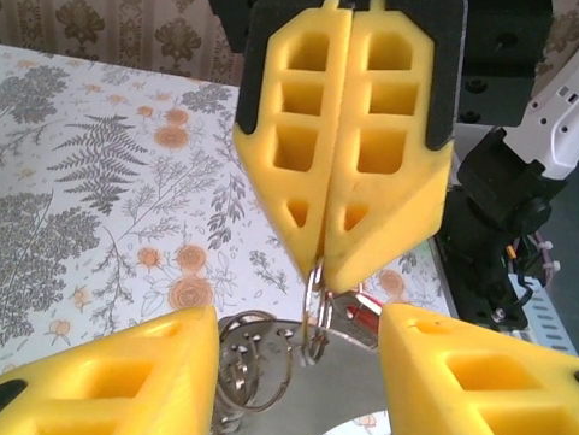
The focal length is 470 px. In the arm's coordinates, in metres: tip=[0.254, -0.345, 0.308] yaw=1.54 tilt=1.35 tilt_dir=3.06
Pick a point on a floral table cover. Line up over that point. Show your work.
Floral table cover: at (78, 204)
Going straight down, the gripper lands at: (278, 382)
Error right in the image ≈ -0.161 m
Error up in the image ≈ 0.277 m
Image right, in the arm's axes = (cos(yaw), sin(yaw)) = (cos(1.54), sin(1.54)) = (0.031, 1.000)
Image up, in the arm's axes = (-sin(yaw), cos(yaw)) = (-1.000, 0.031)
Move = error right × image right + error up × image up = -0.161 × (0.031, 1.000) + 0.277 × (-1.000, 0.031) = (-0.282, -0.152) m
New position = tip + move = (0.254, -0.345) + (-0.282, -0.152) = (-0.028, -0.497) m
Length of the move = √((-0.282)² + (-0.152)²) = 0.320 m
Lined up to begin with (within 0.02 m)? 0.320 ≥ 0.02, so no
